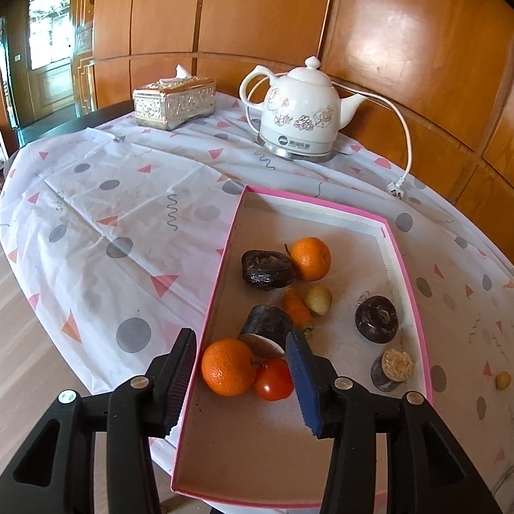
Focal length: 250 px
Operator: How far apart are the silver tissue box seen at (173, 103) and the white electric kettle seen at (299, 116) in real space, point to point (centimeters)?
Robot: roughly 26 centimetres
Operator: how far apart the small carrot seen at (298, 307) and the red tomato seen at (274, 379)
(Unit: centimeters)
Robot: Roughly 6 centimetres.
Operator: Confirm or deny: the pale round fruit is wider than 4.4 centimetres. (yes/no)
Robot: No
